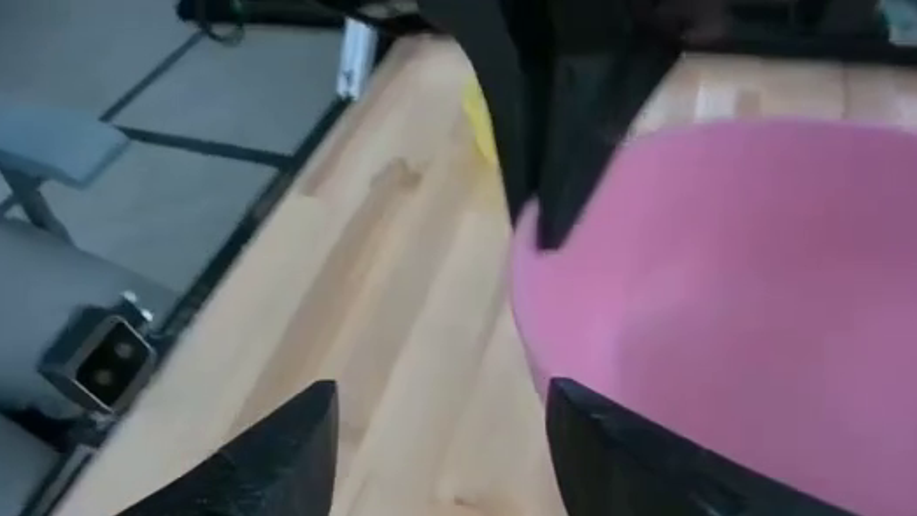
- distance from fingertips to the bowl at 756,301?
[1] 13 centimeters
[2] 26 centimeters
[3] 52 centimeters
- 1
